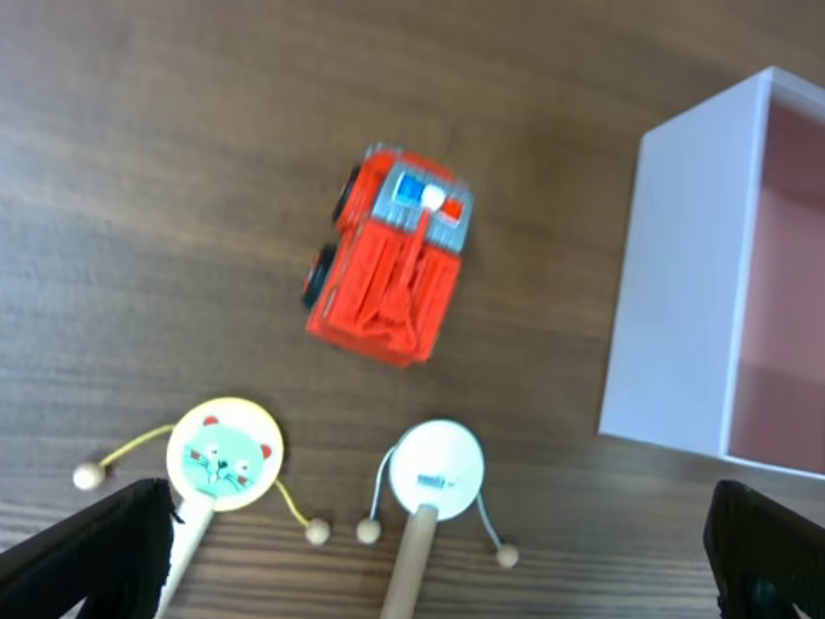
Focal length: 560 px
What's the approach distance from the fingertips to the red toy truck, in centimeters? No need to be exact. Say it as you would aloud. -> fourteen centimetres
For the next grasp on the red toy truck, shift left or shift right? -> left
